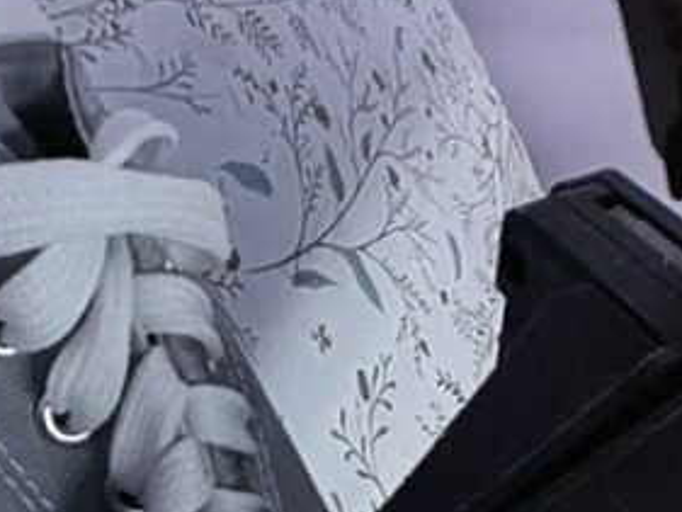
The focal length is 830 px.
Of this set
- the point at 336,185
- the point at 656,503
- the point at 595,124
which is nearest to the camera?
the point at 656,503

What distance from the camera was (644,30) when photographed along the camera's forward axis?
0.085 m

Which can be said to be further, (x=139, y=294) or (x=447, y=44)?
(x=447, y=44)

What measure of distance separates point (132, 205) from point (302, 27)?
24.3 cm

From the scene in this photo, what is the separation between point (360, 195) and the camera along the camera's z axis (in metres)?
0.323

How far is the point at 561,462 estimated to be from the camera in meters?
0.103

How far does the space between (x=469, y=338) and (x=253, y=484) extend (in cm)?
27.3

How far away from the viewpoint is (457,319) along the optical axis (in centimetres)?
37.3

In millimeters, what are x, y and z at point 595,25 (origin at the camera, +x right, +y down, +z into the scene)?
(204, -183, 623)

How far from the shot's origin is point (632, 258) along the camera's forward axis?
0.125 m

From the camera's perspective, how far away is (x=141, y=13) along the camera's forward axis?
0.769 feet

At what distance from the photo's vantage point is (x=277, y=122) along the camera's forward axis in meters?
0.284

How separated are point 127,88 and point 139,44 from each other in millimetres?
21

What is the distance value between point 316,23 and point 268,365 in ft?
0.585

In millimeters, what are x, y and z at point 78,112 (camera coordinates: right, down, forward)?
(-41, -23, 125)

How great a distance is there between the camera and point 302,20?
1.103 ft

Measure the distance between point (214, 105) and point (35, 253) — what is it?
6.29 inches

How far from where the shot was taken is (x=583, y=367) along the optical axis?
11.0cm

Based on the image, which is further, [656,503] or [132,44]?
[132,44]

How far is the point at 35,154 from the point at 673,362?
0.309 ft

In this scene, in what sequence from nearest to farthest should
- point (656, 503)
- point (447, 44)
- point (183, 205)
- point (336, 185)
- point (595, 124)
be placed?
1. point (656, 503)
2. point (183, 205)
3. point (336, 185)
4. point (447, 44)
5. point (595, 124)

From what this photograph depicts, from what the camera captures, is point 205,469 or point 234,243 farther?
point 234,243

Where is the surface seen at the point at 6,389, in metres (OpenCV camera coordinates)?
(-0.042, 0.017, 0.098)
